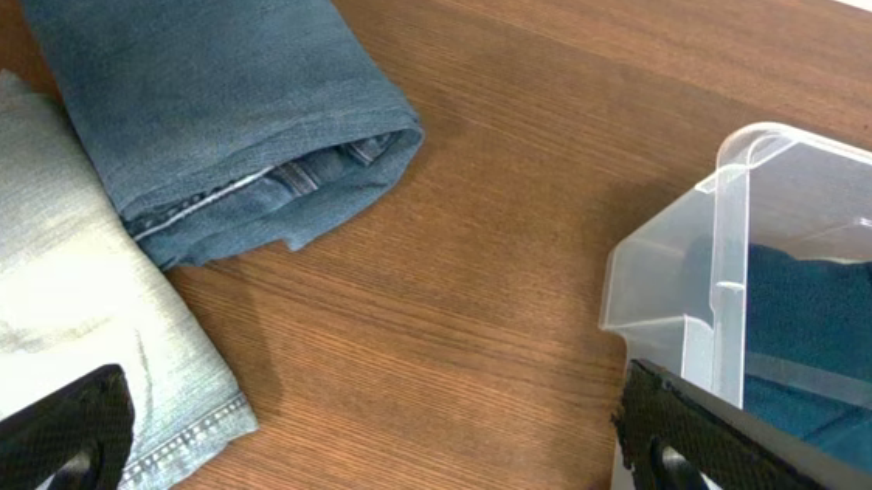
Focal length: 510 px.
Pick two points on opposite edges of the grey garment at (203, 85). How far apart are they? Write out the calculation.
Physical size ≈ 18.0 cm
Opposite edges: (86, 146), (338, 16)
Size in pixels = √((338 - 86)² + (146 - 16)²) = 284 px
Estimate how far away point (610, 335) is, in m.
0.337
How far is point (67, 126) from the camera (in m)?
0.304
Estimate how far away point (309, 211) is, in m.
0.324
